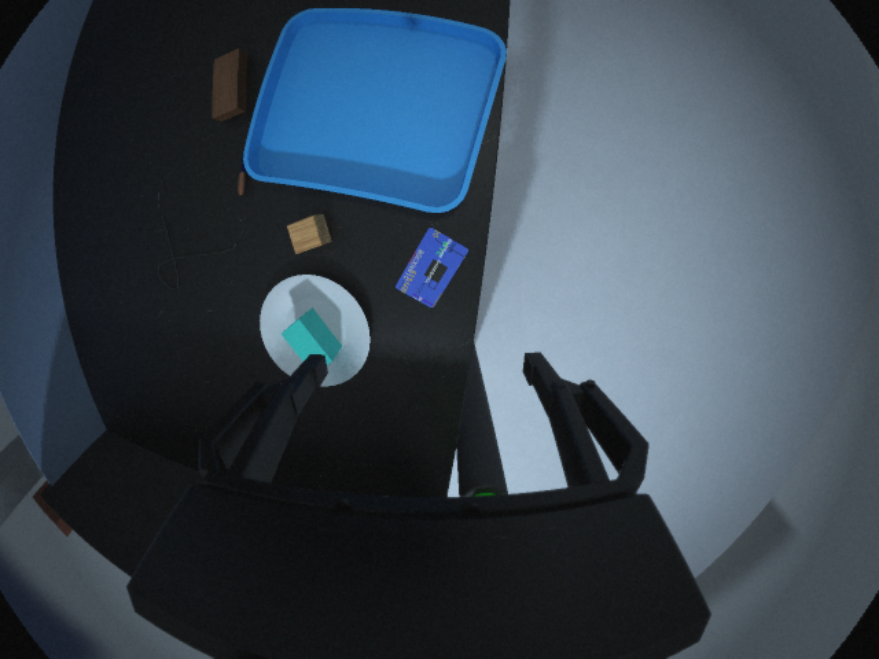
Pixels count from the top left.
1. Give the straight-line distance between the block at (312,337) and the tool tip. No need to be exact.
The block at (312,337) is 24cm away.
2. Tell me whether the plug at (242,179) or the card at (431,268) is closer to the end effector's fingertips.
I'd say the card.
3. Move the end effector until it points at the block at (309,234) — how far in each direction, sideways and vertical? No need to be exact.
Move 14cm to the left and 6cm up.
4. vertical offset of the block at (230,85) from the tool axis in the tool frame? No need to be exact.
Roughly 27cm up.
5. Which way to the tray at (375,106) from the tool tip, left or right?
That's left.
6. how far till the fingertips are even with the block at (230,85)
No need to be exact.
Approx. 20cm.
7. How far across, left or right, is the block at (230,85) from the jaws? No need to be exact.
Close to 26cm to the left.
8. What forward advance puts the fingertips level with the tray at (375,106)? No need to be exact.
22cm more.
